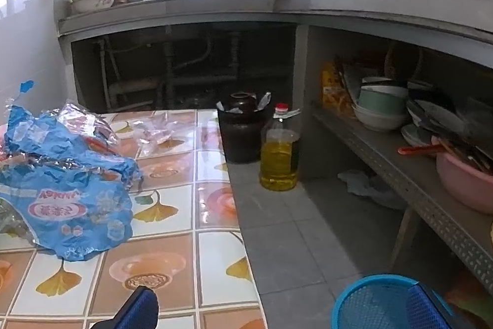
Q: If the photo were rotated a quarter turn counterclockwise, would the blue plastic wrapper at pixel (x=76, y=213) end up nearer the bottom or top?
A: Bottom.
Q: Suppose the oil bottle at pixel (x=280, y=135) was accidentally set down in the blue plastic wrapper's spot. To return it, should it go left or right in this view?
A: Right.
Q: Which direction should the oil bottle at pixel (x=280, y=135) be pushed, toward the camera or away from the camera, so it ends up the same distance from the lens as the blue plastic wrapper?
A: Toward the camera.
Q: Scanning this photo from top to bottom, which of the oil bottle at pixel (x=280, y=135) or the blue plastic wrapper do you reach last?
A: The blue plastic wrapper.
